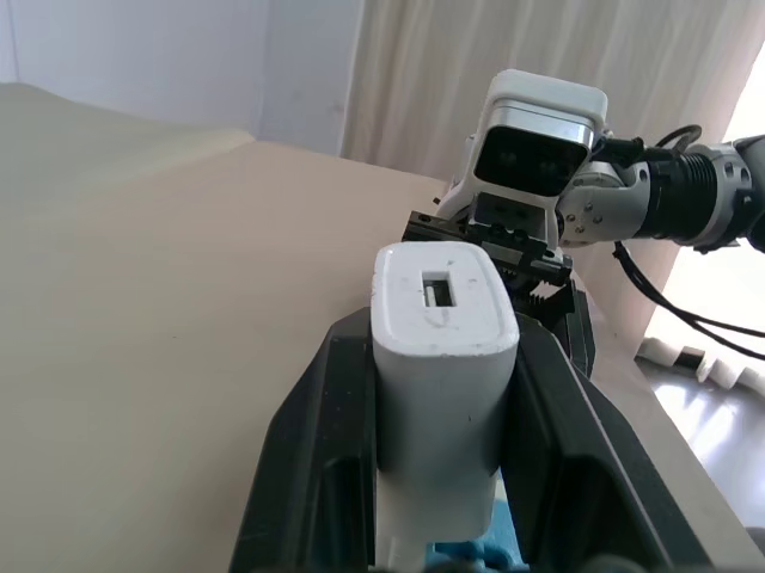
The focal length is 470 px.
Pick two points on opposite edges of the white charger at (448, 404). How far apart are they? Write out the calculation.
Physical size ≈ 5.6 cm
Endpoints: (439, 242), (457, 539)
Size in the image = √((457 - 439)² + (539 - 242)²) = 298 px
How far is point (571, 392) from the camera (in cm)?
6.6
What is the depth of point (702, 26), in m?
1.083
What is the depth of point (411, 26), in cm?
126.5
